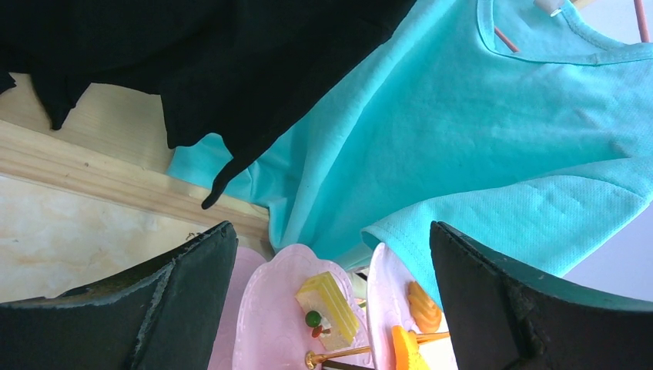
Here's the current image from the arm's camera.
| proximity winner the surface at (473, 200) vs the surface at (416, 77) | the surface at (473, 200) |
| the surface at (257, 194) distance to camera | 437 millimetres |
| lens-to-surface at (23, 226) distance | 262 millimetres |
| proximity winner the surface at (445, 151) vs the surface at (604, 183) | the surface at (604, 183) |
